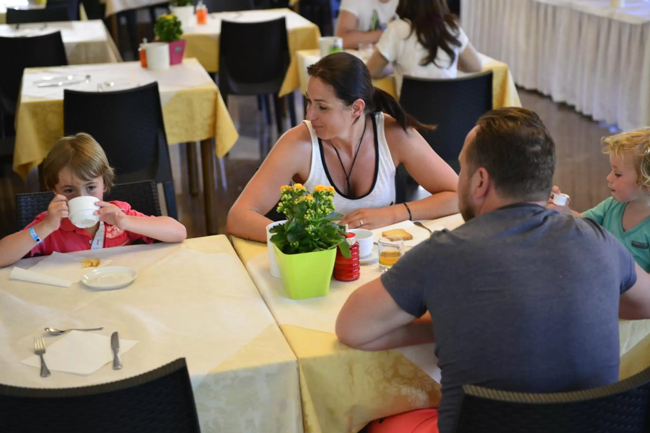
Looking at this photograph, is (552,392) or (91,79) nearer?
(552,392)

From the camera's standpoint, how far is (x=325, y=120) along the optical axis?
2352mm

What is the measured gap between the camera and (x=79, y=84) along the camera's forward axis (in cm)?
388

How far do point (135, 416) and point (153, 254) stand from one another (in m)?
0.83

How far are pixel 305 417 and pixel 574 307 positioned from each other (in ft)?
1.90

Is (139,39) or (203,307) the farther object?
(139,39)

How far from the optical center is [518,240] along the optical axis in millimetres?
1392

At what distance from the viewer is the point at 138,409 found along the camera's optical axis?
51.8 inches

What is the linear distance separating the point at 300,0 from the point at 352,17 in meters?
3.92

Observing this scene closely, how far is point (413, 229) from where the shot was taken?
2.20m

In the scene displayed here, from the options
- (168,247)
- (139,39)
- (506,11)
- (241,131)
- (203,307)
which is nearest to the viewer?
(203,307)

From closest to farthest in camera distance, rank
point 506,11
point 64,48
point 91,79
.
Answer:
point 91,79 → point 64,48 → point 506,11

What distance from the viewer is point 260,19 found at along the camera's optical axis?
566 centimetres

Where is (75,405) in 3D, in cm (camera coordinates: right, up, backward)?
(-40, -31, -127)

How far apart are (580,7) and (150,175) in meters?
3.77

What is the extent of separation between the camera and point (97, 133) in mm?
3429

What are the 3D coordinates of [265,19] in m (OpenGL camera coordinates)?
(-0.44, 1.43, -5.67)

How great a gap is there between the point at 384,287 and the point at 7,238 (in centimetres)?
111

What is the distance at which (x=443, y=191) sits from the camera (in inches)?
98.3

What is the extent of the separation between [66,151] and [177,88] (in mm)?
1619

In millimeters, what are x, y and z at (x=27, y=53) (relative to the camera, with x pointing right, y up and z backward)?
(-1729, 952, -4552)

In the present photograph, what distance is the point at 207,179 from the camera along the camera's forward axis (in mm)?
3986

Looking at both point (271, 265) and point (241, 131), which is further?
point (241, 131)
